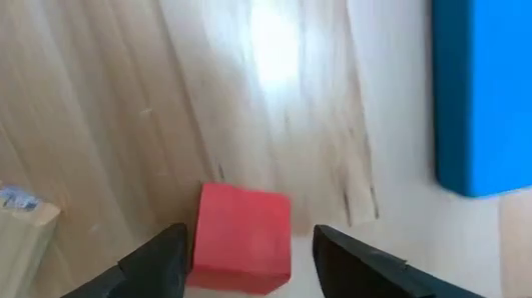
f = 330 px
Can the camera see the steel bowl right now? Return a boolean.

False

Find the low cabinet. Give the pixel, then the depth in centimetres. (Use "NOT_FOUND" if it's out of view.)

NOT_FOUND

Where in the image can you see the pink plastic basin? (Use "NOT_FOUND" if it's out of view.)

NOT_FOUND

